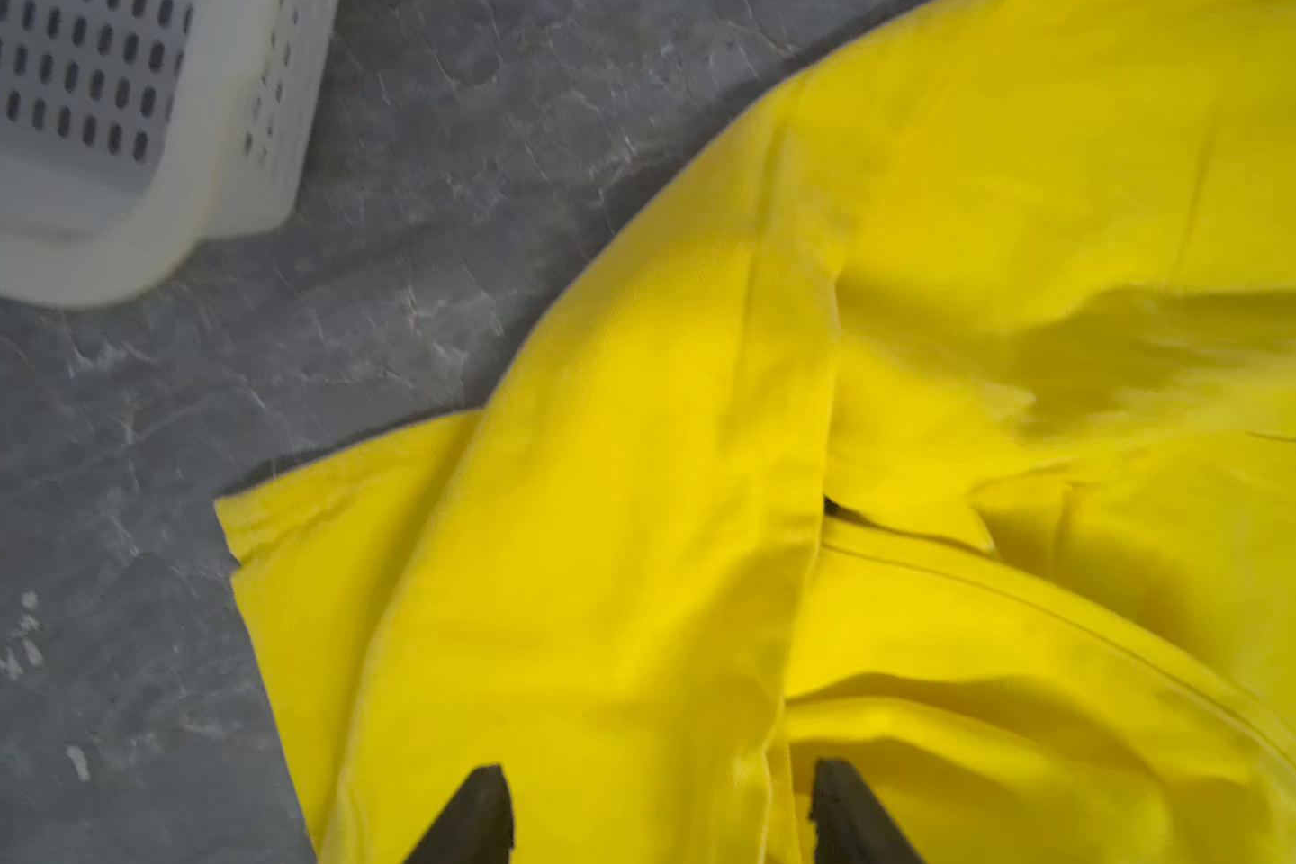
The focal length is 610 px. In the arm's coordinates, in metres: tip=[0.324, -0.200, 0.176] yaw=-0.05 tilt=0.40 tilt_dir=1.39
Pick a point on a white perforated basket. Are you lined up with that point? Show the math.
White perforated basket: at (11, 112)
Where the gripper would land: (624, 580)
Offset right in the picture ≈ -0.233 m
Offset up in the picture ≈ 0.167 m
Picture right, in the arm's axes = (cos(yaw), sin(yaw)) = (cos(-0.05), sin(-0.05)) = (0.999, -0.050)
Picture up, in the arm's axes = (-sin(yaw), cos(yaw)) = (0.050, 0.999)
Move = offset right × picture right + offset up × picture up = -0.233 × (0.999, -0.050) + 0.167 × (0.050, 0.999) = (-0.224, 0.178) m
Target = tip + move = (0.324, -0.200) + (-0.224, 0.178) = (0.100, -0.022) m
Distance to move = √((-0.224)² + 0.178²) = 0.286 m
Lined up (within 0.02 m)? 0.286 ≥ 0.02, so no
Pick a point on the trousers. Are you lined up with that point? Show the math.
Trousers: at (992, 300)
Where the gripper would land: (624, 580)
Offset right in the picture ≈ 0.155 m
Offset up in the picture ≈ 0.102 m
Picture right, in the arm's axes = (cos(yaw), sin(yaw)) = (cos(-0.05), sin(-0.05)) = (0.999, -0.050)
Picture up, in the arm's axes = (-sin(yaw), cos(yaw)) = (0.050, 0.999)
Move = offset right × picture right + offset up × picture up = 0.155 × (0.999, -0.050) + 0.102 × (0.050, 0.999) = (0.160, 0.094) m
Target = tip + move = (0.324, -0.200) + (0.160, 0.094) = (0.484, -0.106) m
Distance to move = √(0.160² + 0.094²) = 0.186 m
Lined up (within 0.02 m)? 0.186 ≥ 0.02, so no
